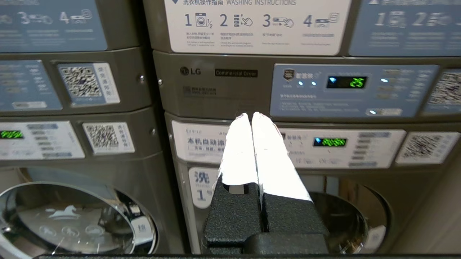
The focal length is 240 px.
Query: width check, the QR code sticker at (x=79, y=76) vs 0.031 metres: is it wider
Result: Yep.
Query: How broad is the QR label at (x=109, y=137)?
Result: 0.097 metres.
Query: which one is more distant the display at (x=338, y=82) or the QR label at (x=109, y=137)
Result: The QR label.
